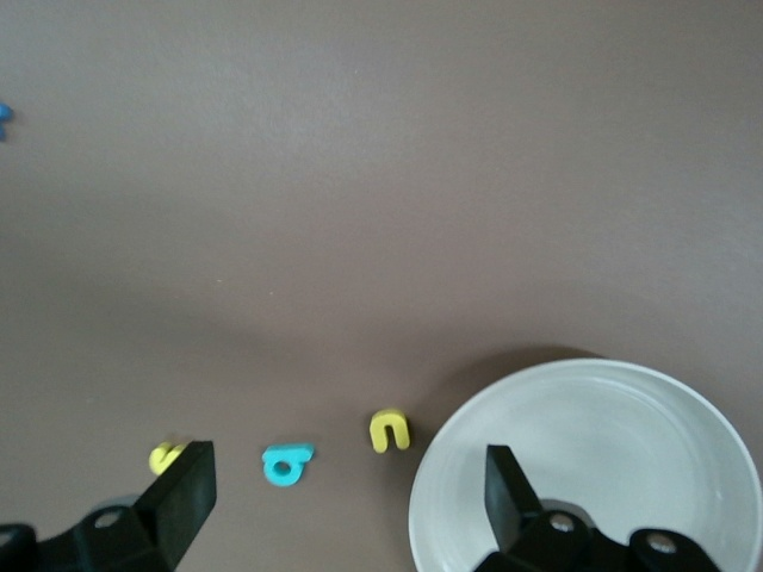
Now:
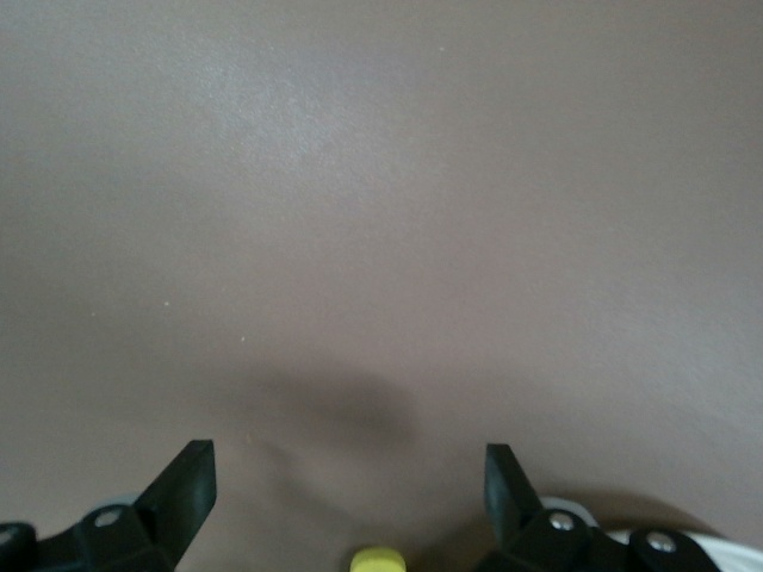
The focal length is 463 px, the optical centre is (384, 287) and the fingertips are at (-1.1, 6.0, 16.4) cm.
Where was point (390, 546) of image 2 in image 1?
[395, 406]
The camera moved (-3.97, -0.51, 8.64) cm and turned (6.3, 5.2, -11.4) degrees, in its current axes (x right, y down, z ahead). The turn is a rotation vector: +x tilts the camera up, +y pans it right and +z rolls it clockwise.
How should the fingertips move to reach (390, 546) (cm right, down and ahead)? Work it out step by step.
Same point in image 1: (395, 406)
Lens distortion: small
Without the rotation = (395, 406) rotated by (-6.3, -5.2, 11.4) degrees = (323, 458)
Shift in y = 458 - 546 = -88 px
Pixels from centre = 458 - 287 = 171 px
Depth = (focal length * move down - pixels from centre * move ahead) / shift = (463 * (-0.51) - 171 * 8.64) / (-88) = (-236.13 - 1477.44) / (-88) = -1713.57 / (-88) = 19.5 cm
Right of the camera = (x - centre x) * depth / focal length = (390 - 384) * 19.5 / 463 = 0.3 cm
Down from the camera = (y - centre y) * depth / focal length = (546 - 287) * 19.5 / 463 = 10.9 cm
Offset = (right, down, depth) - fingertips = (0.3, 10.9, 19.5) - (-1.1, 6.0, 16.4) = (1.4, 4.9, 3.1) cm
Between the fingers? no
